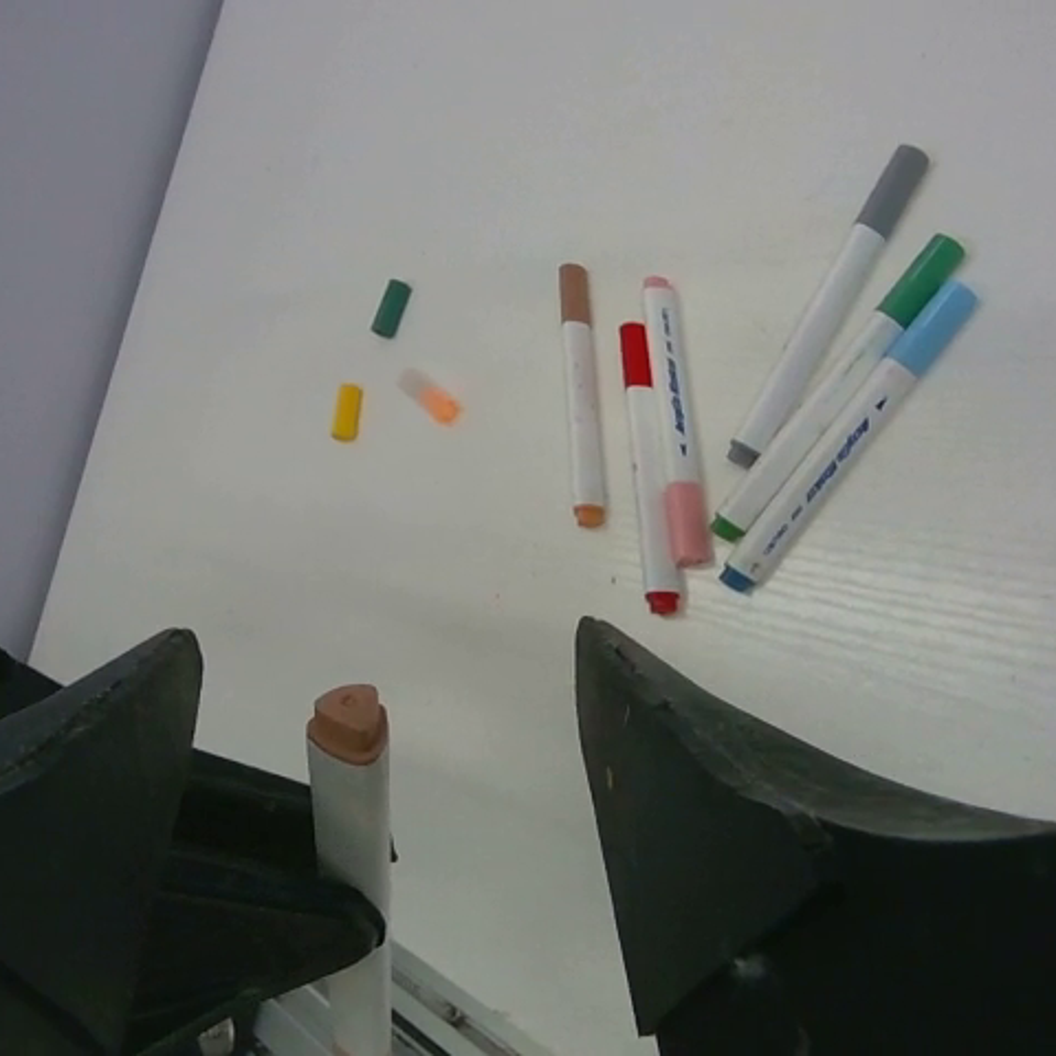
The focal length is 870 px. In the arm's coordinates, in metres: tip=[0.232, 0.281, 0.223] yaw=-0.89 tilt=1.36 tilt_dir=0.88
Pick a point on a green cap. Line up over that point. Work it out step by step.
Green cap: pixel (936, 262)
Going straight down, the gripper lands at: (818, 761)
Offset right in the picture ~ 0.073 m
Offset up in the picture ~ 0.149 m
Picture right, in the arm's axes = (cos(yaw), sin(yaw)) = (cos(-0.89), sin(-0.89)) = (0.629, -0.777)
Picture up, in the arm's axes = (-sin(yaw), cos(yaw)) = (0.777, 0.629)
Move = offset right * picture right + offset up * picture up = 0.073 * (0.629, -0.777) + 0.149 * (0.777, 0.629) = (0.162, 0.037) m
Target = tip + move = (0.232, 0.281) + (0.162, 0.037) = (0.394, 0.318) m
Distance to move = sqrt(0.162**2 + 0.037**2) = 0.166 m
Lined up already (within 0.02 m)? 0.166 >= 0.02, so no
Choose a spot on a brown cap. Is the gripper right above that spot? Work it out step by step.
Brown cap: pixel (350, 716)
Going straight down, the gripper lands at: (818, 761)
Offset right in the picture ~ 0.007 m (measured parallel to the ground, though from here the point appears left of the landing spot)
Offset up in the picture ~ -0.016 m (measured parallel to the ground, though from here the point appears above the landing spot)
Picture right, in the arm's axes = (cos(yaw), sin(yaw)) = (cos(-0.89), sin(-0.89)) = (0.629, -0.777)
Picture up, in the arm's axes = (-sin(yaw), cos(yaw)) = (0.777, 0.629)
Move = offset right * picture right + offset up * picture up = 0.007 * (0.629, -0.777) + (-0.016) * (0.777, 0.629) = (-0.008, -0.016) m
Target = tip + move = (0.232, 0.281) + (-0.008, -0.016) = (0.224, 0.265) m
Distance to move = sqrt((-0.008)**2 + (-0.016)**2) = 0.018 m
Lined up (within 0.02 m)? 0.018 < 0.02, so yes
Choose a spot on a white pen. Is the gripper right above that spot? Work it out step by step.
White pen: pixel (848, 273)
Going straight down, the gripper lands at: (818, 761)
Offset right in the picture ~ 0.047 m
Offset up in the picture ~ 0.160 m
Picture right, in the arm's axes = (cos(yaw), sin(yaw)) = (cos(-0.89), sin(-0.89)) = (0.629, -0.777)
Picture up, in the arm's axes = (-sin(yaw), cos(yaw)) = (0.777, 0.629)
Move = offset right * picture right + offset up * picture up = 0.047 * (0.629, -0.777) + 0.160 * (0.777, 0.629) = (0.154, 0.064) m
Target = tip + move = (0.232, 0.281) + (0.154, 0.064) = (0.386, 0.345) m
Distance to move = sqrt(0.154**2 + 0.064**2) = 0.167 m
Lined up (within 0.02 m)? 0.167 >= 0.02, so no
